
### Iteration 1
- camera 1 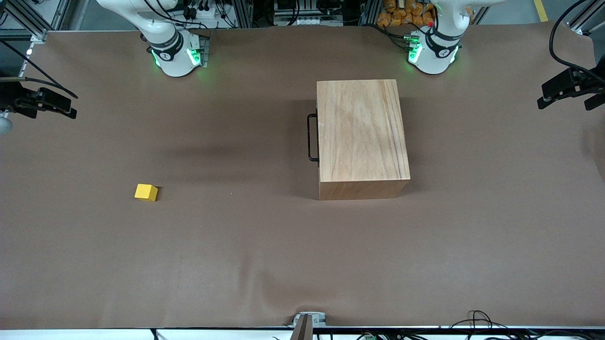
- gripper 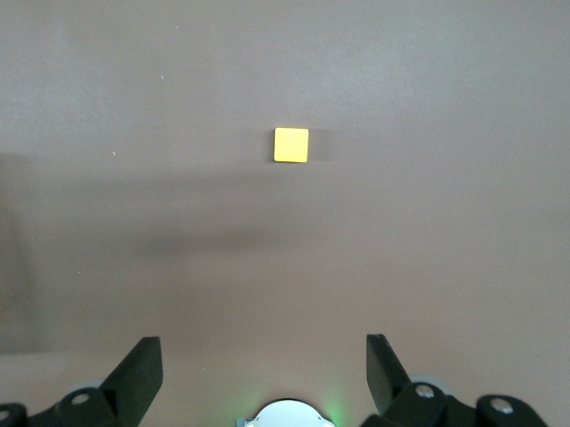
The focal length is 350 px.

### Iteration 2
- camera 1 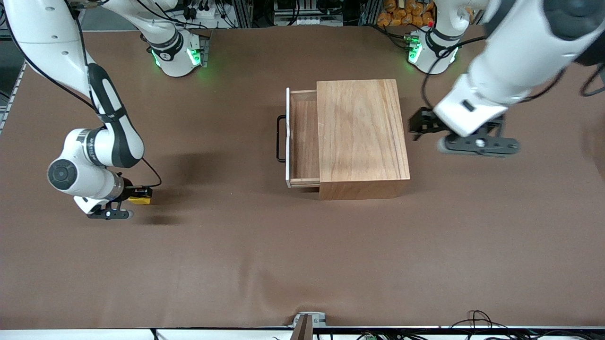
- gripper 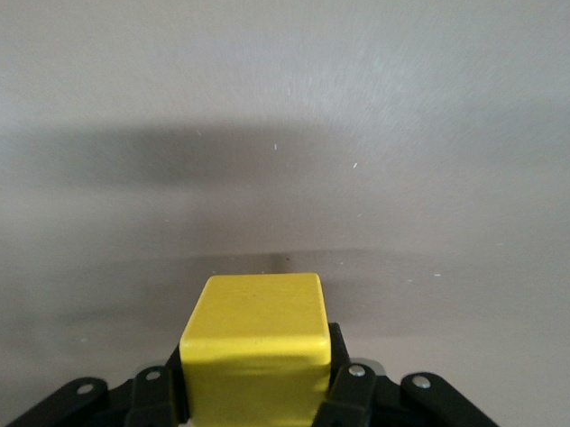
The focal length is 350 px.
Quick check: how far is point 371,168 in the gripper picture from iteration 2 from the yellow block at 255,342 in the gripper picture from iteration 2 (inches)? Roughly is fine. 4
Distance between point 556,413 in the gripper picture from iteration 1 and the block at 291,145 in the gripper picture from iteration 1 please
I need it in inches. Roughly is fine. 29
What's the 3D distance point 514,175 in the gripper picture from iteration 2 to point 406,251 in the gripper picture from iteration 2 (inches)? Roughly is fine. 3
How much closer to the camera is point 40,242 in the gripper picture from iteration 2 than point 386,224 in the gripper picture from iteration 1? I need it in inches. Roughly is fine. 16
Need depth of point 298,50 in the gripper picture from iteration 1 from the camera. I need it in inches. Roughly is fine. 21
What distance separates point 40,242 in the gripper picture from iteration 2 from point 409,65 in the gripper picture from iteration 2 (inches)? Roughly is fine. 8
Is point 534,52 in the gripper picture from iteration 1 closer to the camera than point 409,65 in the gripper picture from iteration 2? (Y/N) N.
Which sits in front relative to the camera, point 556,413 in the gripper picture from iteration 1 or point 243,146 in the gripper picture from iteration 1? point 243,146 in the gripper picture from iteration 1
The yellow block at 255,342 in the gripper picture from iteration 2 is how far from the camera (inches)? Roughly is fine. 5
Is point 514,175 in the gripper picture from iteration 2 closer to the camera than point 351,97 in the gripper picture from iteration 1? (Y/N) Y.
